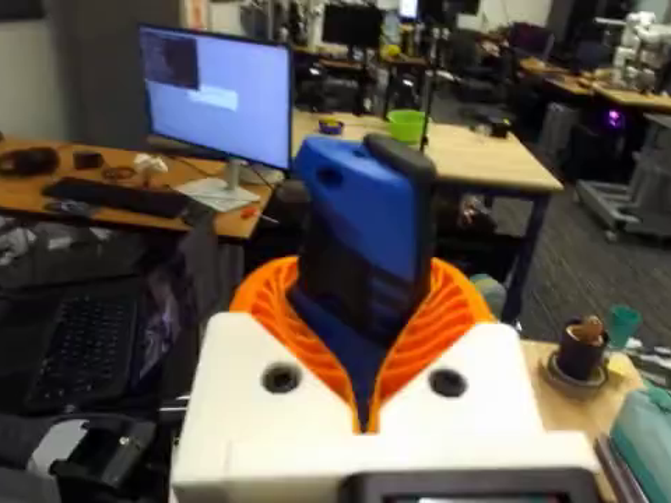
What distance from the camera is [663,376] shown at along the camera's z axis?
139.7 centimetres

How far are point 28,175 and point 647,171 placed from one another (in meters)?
4.049

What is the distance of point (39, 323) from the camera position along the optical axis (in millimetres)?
925

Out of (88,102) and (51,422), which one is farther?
(88,102)

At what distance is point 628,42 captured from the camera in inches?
192.87

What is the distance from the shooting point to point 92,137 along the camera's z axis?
3.426m

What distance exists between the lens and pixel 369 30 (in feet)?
17.690

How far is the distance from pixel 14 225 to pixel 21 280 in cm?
64.1

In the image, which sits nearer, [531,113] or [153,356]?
[153,356]

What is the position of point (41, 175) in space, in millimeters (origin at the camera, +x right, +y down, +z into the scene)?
(-1030, -268, 1808)

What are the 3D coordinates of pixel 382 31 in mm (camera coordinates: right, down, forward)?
(500, -2352, 5405)

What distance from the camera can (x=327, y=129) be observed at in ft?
9.063

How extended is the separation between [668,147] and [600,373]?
3634 mm

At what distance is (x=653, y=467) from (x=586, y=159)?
4868 millimetres

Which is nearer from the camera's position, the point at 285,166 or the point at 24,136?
the point at 285,166

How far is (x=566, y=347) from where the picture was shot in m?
0.885

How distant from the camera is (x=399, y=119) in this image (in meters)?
2.781

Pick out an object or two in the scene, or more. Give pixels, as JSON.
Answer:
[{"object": "screwdriver", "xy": [362, 229]}]
